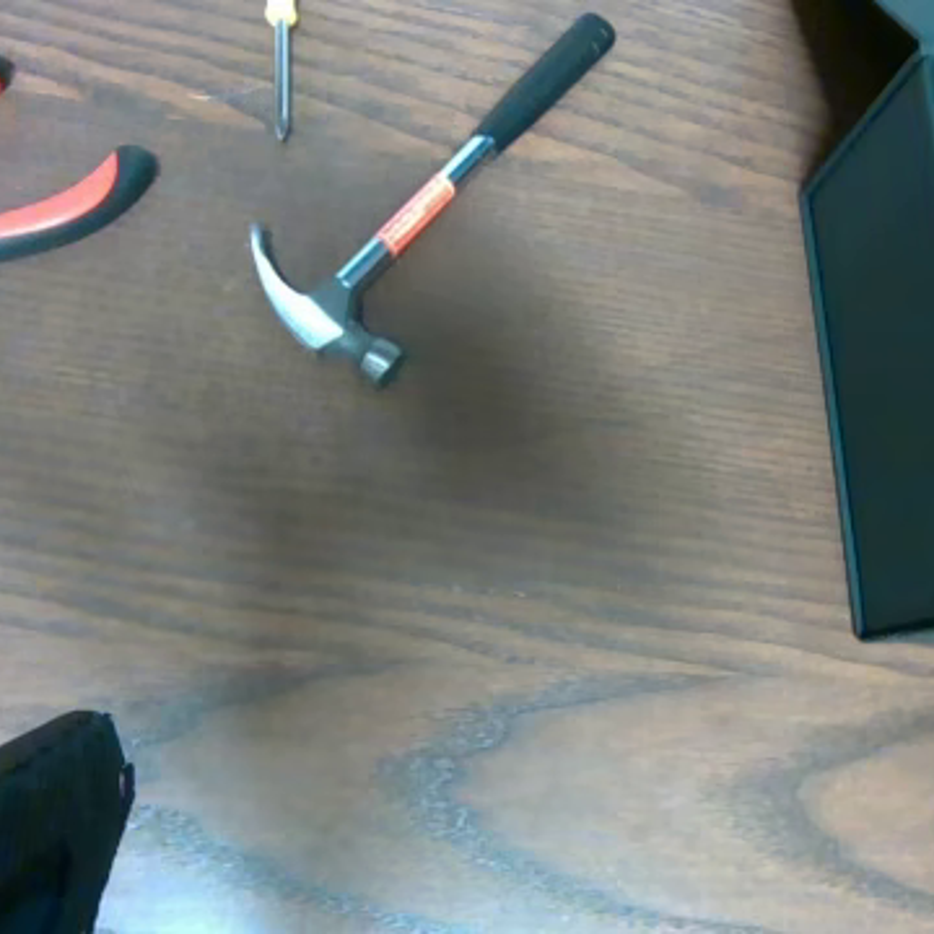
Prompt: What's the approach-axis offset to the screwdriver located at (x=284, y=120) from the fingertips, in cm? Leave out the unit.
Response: 25.3

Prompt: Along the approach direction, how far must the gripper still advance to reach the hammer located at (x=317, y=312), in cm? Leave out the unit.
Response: 19.4

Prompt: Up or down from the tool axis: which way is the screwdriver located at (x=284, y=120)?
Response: up

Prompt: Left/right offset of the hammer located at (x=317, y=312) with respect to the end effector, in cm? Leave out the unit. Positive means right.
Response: -7.1

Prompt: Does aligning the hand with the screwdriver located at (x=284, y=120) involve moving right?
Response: Nope

